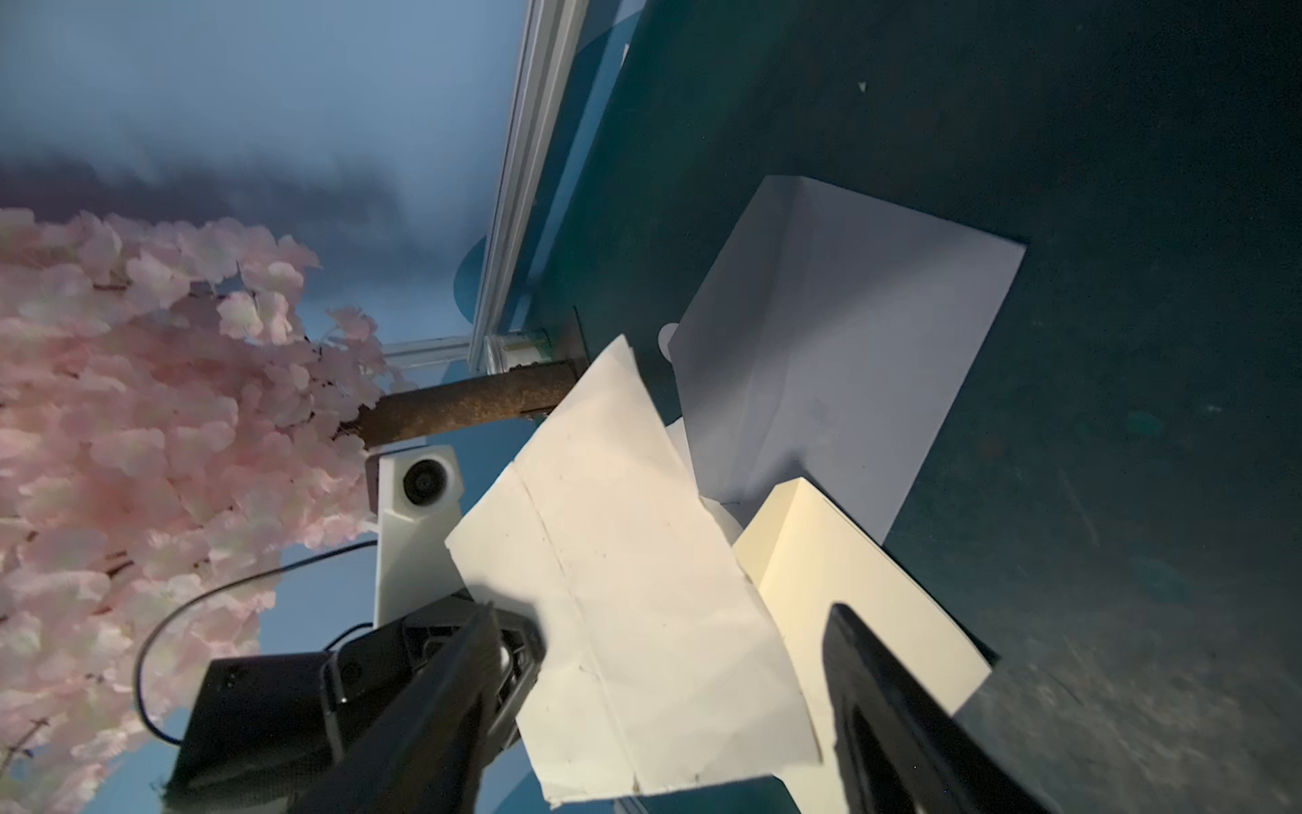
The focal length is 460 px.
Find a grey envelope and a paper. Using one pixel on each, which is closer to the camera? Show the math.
Grey envelope: at (843, 309), depth ≈ 22.7 cm
Paper: at (666, 702), depth ≈ 14.5 cm
Depths: 14.5 < 22.7
Closer: paper
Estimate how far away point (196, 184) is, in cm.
39.6
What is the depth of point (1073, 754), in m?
0.170
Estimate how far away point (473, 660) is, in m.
0.089
